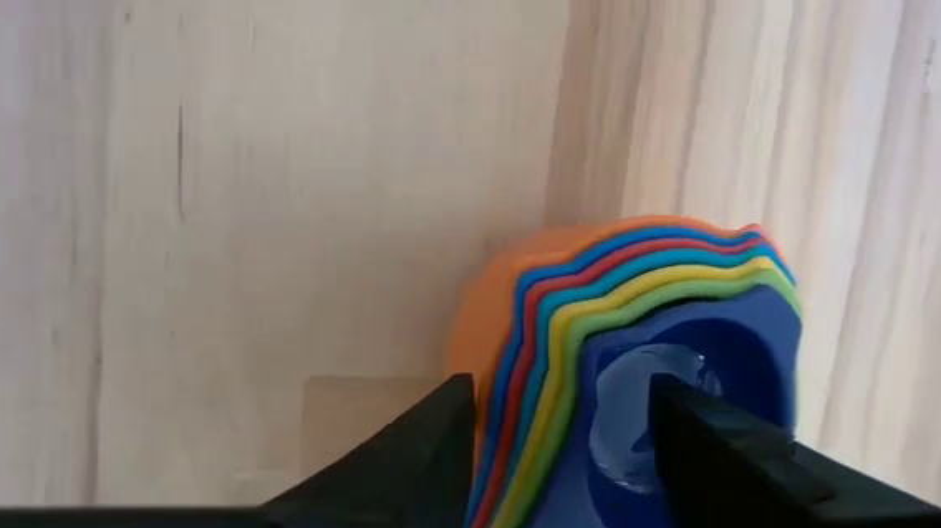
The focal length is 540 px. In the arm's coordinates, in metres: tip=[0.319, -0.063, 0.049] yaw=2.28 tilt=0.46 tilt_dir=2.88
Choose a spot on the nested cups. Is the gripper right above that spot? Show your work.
Nested cups: pixel (547, 358)
Where the gripper would land: (569, 392)
Error right in the image ≈ -0.008 m
Error up in the image ≈ 0.009 m
Image right, in the arm's axes = (cos(yaw), sin(yaw)) = (cos(2.28), sin(2.28)) = (-0.651, 0.759)
Image up, in the arm's axes = (-sin(yaw), cos(yaw)) = (-0.759, -0.651)
Move = error right · image right + error up · image up = -0.008 · (-0.651, 0.759) + 0.009 · (-0.759, -0.651) = (-0.002, -0.012) m
Goal = tip + move = (0.319, -0.063) + (-0.002, -0.012) = (0.317, -0.075) m
Distance to move = √((-0.002)² + (-0.012)²) = 0.012 m
Lined up (within 0.02 m)? 0.012 < 0.02, so yes
